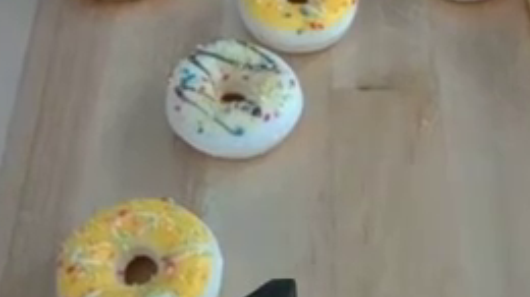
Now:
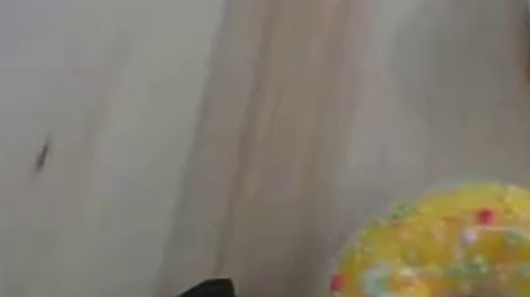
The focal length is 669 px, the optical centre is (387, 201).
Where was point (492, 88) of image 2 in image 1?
[155, 155]
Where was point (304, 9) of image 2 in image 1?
[52, 130]
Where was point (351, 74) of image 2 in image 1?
[78, 158]
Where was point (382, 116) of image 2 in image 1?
[96, 177]
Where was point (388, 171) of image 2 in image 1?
[99, 202]
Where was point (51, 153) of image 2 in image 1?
out of view
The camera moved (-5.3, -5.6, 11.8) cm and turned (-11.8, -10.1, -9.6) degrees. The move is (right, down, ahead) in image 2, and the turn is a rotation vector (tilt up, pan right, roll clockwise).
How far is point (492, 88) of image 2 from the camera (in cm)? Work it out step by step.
Match in image 1: (155, 155)
Lens distortion: small
With the camera's turn undone = (155, 155) rotated by (11.8, 10.1, 9.6) degrees = (296, -11)
Disparity in x = 296 - 492 = -196 px
Pixels from centre = 296 - 387 = -91 px
Depth = (focal length * move right - pixels from centre * move ahead) / disparity = (669 * (-5.3) - (-91) * 11.8) / (-196) = (-3545.7 - (-1073.8)) / (-196) = -2471.9 / (-196) = 12.6 cm
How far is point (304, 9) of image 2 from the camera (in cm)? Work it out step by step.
Match in image 1: (52, 130)
Lens distortion: small
With the camera's turn undone = (52, 130) rotated by (11.8, 10.1, 9.6) degrees = (203, -50)
Disparity in x = 203 - 304 = -101 px
Pixels from centre = 203 - 387 = -184 px
Depth = (focal length * move right - pixels from centre * move ahead) / disparity = (669 * (-5.3) - (-184) * 11.8) / (-101) = (-3545.7 - (-2171.2)) / (-101) = -1374.5 / (-101) = 13.6 cm
